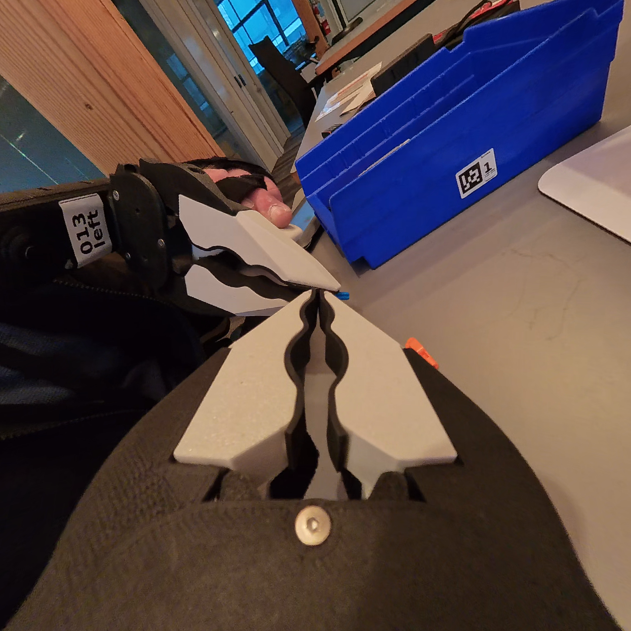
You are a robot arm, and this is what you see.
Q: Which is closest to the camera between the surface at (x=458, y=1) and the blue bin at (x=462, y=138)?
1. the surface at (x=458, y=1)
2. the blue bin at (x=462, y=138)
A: 2
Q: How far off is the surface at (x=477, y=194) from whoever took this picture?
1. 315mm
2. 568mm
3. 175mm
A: 1
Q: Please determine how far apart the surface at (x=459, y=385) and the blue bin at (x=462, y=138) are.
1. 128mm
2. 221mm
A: 2
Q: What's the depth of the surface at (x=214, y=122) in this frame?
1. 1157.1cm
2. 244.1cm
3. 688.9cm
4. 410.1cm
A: 4
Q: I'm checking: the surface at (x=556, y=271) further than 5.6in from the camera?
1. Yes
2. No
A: 1
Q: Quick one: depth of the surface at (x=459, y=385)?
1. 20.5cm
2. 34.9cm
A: 1
